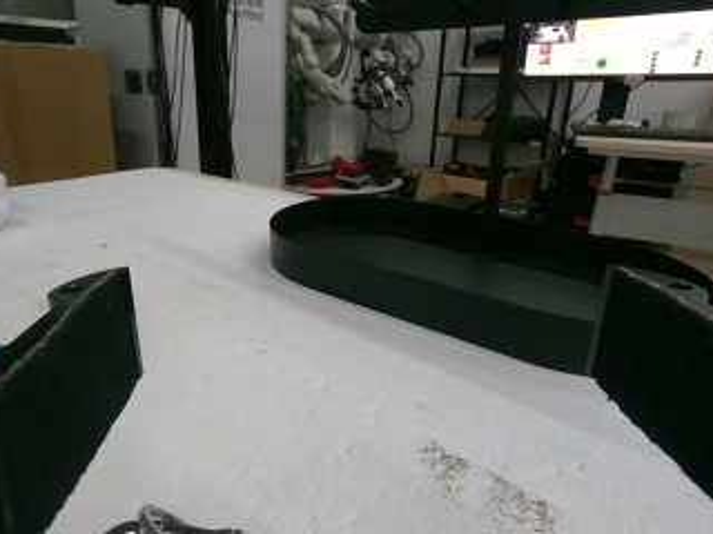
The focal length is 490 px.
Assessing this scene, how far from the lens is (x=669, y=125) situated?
156.0cm

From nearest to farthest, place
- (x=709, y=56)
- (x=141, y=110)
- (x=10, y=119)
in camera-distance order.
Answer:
(x=709, y=56) → (x=10, y=119) → (x=141, y=110)

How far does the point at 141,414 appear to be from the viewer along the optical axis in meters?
0.198

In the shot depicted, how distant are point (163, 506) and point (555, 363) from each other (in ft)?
0.631

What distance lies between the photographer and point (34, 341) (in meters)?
0.058

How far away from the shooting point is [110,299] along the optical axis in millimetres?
78

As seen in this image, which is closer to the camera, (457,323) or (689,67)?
(457,323)

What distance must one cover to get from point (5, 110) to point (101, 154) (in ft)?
1.250

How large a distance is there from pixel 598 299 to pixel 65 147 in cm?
205.1

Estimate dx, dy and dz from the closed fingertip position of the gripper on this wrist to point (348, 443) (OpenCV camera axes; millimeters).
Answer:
(-2, 64, 79)

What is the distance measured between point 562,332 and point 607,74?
5.321ft

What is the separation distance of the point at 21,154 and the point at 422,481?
81.17 inches

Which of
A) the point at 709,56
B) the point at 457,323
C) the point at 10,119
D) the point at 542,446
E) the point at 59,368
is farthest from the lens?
the point at 10,119

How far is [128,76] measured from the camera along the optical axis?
2.199 meters

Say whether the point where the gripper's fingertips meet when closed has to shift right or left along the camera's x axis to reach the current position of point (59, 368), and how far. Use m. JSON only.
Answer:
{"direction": "left", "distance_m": 0.039}

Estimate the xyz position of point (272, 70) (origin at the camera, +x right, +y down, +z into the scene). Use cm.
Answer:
(-45.6, -107.1, 259.1)

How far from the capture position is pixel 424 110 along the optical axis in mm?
3633

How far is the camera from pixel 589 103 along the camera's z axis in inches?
117.38

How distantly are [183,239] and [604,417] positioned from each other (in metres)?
0.338

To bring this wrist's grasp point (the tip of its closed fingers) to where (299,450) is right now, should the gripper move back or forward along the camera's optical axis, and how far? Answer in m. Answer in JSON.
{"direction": "forward", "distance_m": 0.074}

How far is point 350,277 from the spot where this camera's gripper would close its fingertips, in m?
0.194

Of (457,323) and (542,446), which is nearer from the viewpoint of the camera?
(542,446)

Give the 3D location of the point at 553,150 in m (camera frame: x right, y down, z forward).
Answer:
(1.173, -0.702, 3.014)

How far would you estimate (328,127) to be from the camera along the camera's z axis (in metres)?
3.323

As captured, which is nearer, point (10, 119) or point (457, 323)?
point (457, 323)

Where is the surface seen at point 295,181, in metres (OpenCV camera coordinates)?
(-0.410, -0.567, 3.180)

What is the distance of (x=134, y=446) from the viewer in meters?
0.182
